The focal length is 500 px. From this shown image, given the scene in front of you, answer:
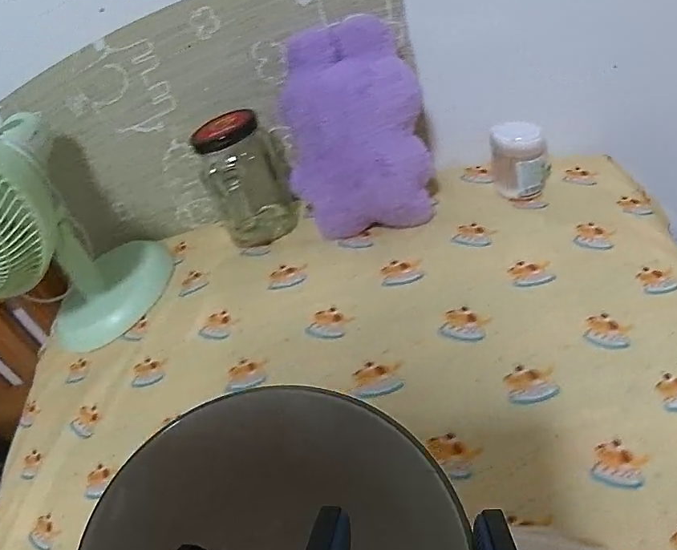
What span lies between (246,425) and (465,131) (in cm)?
48.5

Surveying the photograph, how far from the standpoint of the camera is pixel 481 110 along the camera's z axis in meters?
0.529

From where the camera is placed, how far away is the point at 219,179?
487mm

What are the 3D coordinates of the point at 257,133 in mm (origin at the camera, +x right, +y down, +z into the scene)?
(-84, -146, 488)

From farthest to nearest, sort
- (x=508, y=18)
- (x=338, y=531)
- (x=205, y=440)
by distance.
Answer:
(x=508, y=18), (x=205, y=440), (x=338, y=531)

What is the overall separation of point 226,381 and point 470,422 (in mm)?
210

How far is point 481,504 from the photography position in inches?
10.71

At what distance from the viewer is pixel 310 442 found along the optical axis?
14.1cm

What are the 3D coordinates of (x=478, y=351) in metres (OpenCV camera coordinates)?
(0.106, 0.057, 0.362)

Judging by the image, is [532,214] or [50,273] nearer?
[532,214]

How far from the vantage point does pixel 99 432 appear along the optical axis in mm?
414

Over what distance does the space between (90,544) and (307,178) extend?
1.331ft

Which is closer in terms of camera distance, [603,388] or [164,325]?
[603,388]

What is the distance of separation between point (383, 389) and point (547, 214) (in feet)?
0.829

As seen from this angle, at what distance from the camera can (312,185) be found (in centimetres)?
48.8

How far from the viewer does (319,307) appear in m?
0.446

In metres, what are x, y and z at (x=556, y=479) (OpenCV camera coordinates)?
(0.137, 0.125, 0.270)

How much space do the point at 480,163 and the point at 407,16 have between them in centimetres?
19.9

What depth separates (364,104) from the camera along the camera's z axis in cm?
44.2

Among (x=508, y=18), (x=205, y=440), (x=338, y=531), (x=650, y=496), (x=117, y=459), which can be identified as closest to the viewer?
(x=338, y=531)

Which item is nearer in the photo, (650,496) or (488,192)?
(650,496)

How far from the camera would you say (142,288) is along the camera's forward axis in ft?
1.754

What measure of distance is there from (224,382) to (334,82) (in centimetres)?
28.9
